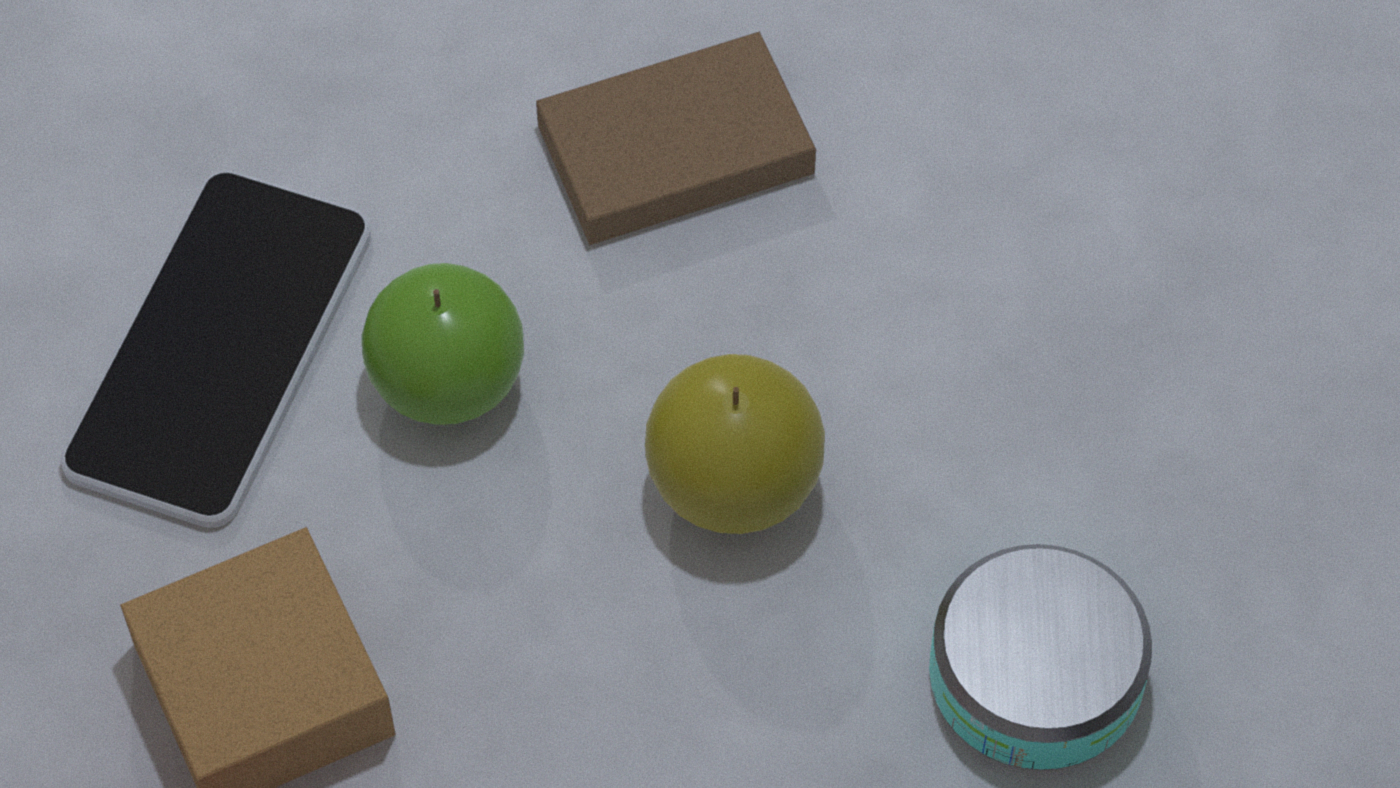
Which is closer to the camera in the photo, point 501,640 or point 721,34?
point 501,640

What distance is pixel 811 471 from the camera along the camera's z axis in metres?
1.302

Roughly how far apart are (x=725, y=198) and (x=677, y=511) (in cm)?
16.7

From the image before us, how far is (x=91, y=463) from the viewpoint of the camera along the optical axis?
1.343 meters

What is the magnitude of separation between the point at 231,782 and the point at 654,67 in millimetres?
372

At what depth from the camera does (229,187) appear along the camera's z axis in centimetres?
141.0

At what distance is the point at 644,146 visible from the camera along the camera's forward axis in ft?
4.613

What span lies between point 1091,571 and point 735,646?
0.144m

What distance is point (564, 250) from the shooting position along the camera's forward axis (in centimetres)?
140.4

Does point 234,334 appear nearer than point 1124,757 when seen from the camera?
No

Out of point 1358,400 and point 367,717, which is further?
point 1358,400

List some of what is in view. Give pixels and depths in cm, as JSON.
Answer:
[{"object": "phone", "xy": [216, 349], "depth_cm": 137.0}]

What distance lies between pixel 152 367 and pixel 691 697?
26.8 centimetres

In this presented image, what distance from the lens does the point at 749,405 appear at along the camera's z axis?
1.289 m

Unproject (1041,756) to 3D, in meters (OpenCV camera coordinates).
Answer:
(0.132, 0.140, 1.268)

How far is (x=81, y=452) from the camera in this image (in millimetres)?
1345

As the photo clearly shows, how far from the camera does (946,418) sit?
53.66 inches

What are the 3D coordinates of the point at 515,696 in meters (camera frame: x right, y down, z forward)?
(-0.073, 0.120, 1.300)
